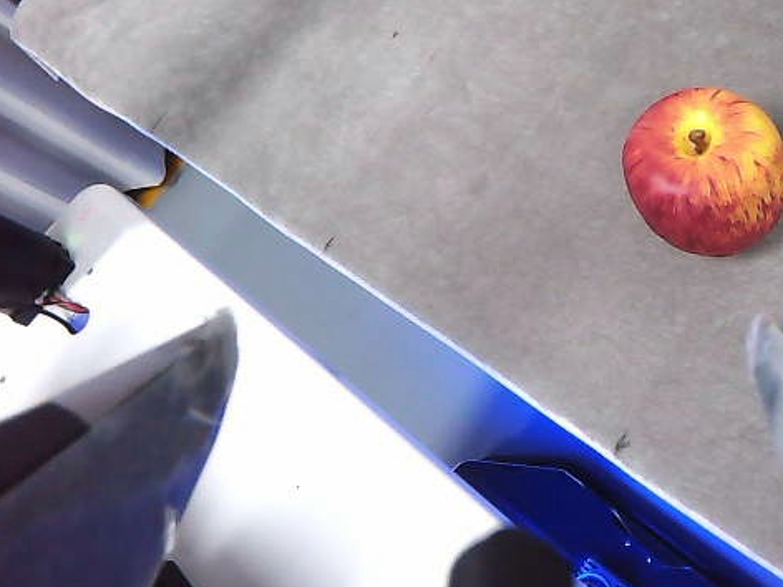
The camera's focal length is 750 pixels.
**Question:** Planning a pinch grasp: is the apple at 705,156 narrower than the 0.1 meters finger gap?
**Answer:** Yes.

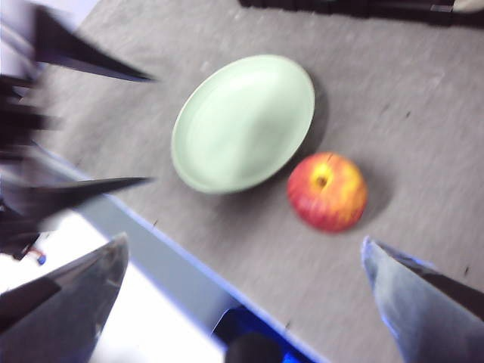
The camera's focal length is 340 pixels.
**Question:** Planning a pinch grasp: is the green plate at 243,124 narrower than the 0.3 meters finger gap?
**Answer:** Yes.

